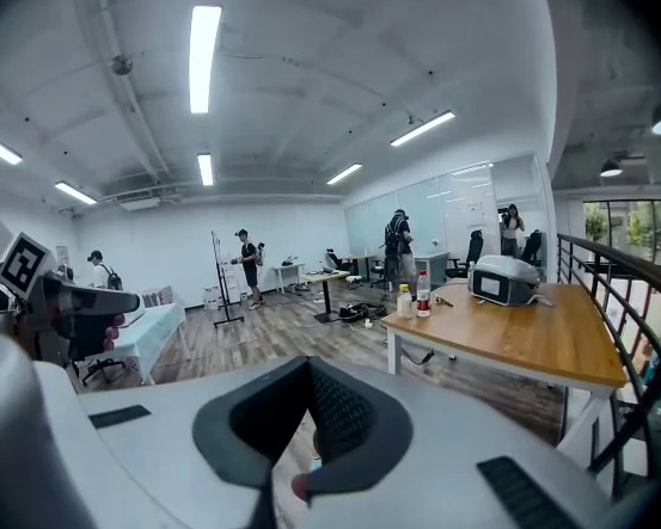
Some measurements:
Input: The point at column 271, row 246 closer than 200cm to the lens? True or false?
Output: False.
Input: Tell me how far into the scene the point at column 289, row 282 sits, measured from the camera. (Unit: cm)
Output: Roughly 534cm.
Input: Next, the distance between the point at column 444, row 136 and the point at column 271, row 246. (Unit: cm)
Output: Roughly 507cm.
